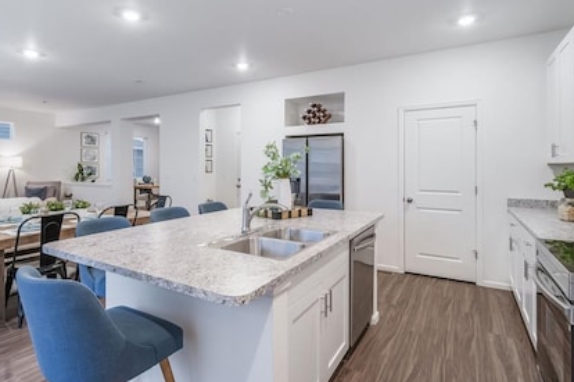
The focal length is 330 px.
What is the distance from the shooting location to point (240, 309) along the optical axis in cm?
145

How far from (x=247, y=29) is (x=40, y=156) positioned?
24.4 ft

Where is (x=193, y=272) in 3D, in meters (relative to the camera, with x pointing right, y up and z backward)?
(-0.39, -0.33, -1.37)

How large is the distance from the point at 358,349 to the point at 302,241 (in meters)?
0.92

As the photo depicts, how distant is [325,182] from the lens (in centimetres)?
453

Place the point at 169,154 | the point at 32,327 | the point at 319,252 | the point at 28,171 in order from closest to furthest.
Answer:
the point at 32,327 → the point at 319,252 → the point at 169,154 → the point at 28,171

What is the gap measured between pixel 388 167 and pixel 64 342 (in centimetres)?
377

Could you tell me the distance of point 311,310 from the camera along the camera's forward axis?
1747mm

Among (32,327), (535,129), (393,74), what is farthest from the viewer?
(393,74)

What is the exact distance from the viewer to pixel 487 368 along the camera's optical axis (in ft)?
7.68

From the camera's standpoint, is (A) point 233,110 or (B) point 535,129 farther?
(A) point 233,110

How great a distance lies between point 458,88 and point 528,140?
2.97 ft

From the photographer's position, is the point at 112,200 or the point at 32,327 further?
the point at 112,200

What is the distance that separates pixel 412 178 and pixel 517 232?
4.38 feet

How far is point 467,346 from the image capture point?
8.56ft

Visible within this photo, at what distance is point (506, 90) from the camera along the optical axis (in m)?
3.54

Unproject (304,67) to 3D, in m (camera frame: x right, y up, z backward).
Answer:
(0.23, 1.75, -4.42)

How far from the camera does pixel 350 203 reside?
4517mm

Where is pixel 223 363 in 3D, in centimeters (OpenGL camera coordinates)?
(-28, -74, -152)

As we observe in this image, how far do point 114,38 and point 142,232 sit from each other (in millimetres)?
2412

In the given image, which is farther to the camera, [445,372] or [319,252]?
[445,372]

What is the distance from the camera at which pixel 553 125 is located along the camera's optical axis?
3021mm

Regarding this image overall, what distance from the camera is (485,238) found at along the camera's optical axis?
12.4 feet
